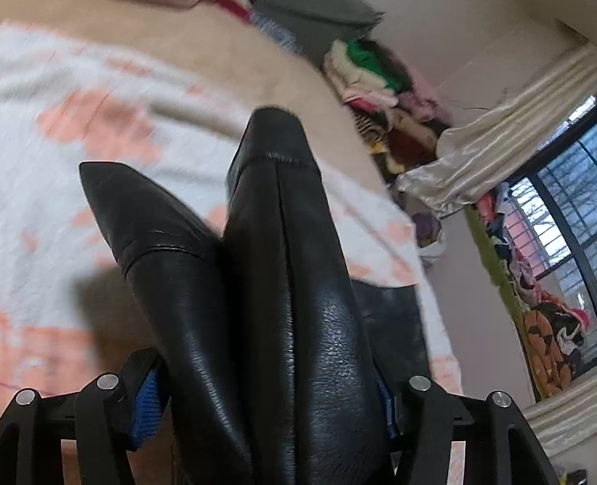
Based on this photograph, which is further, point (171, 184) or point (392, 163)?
point (392, 163)

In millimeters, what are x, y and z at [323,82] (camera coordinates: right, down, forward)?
(156, -874, 1480)

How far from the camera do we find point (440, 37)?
183.0cm

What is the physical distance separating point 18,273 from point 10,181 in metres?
0.08

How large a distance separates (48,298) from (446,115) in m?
2.19

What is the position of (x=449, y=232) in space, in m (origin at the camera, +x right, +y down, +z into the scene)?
(1.070, -0.077, 1.928)

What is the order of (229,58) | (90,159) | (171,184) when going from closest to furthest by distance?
1. (90,159)
2. (171,184)
3. (229,58)

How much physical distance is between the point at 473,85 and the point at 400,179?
4.262 feet

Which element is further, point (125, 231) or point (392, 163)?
point (392, 163)

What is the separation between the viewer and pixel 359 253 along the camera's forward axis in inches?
21.46

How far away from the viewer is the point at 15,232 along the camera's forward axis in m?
0.14

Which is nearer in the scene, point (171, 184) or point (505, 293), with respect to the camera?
point (171, 184)

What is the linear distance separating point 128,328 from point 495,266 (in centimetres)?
203.5

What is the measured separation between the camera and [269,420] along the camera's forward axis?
0.202ft

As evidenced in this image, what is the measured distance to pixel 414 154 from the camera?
72.14 inches

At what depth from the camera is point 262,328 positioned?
0.245 feet

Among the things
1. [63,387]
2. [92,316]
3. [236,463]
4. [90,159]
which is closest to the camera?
[236,463]

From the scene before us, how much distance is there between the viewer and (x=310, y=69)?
1511 millimetres

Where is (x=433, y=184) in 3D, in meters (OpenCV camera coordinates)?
(0.905, -0.386, 1.840)

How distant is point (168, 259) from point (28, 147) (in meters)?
0.23

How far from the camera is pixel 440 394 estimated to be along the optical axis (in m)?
0.07

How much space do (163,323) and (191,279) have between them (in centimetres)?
1.6

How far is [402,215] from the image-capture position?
2.836 feet
